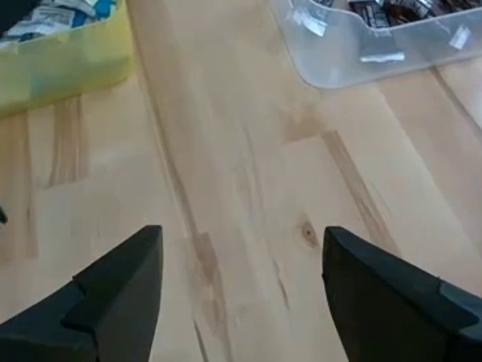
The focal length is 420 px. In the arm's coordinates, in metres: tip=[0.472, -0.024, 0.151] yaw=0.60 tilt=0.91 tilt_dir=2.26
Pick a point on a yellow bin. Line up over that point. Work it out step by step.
Yellow bin: pixel (35, 57)
Going straight down, the gripper lands at: (261, 348)
Error right in the picture ≈ -0.144 m
Error up in the picture ≈ 0.180 m
Picture right, in the arm's axes = (cos(yaw), sin(yaw)) = (cos(0.60), sin(0.60)) = (0.825, 0.565)
Picture up, in the arm's axes = (-sin(yaw), cos(yaw)) = (-0.565, 0.825)
Move = error right × picture right + error up × picture up = -0.144 × (0.825, 0.565) + 0.180 × (-0.565, 0.825) = (-0.220, 0.067) m
Target = tip + move = (0.472, -0.024) + (-0.220, 0.067) = (0.252, 0.043) m
Distance to move = √((-0.220)² + 0.067²) = 0.230 m
Lined up before moving (within 0.02 m)? 0.230 ≥ 0.02, so no
